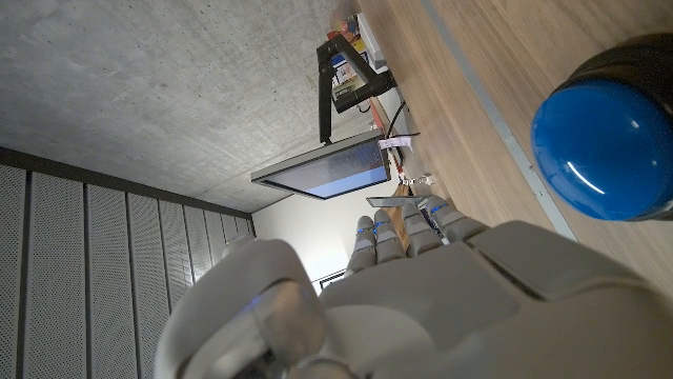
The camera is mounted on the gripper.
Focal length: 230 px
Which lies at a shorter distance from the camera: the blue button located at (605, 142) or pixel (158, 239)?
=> The blue button located at (605, 142).
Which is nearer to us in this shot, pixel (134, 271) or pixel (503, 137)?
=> Pixel (503, 137).
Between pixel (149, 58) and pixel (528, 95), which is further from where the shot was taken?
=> Pixel (149, 58).
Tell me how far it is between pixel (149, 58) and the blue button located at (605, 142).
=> About 125.6 centimetres.
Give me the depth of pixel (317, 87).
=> About 129.9 centimetres.
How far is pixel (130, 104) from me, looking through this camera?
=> About 103.4 centimetres.
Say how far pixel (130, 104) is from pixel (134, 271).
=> About 83.3 centimetres.
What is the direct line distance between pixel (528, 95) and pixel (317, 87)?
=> About 125.0 centimetres.
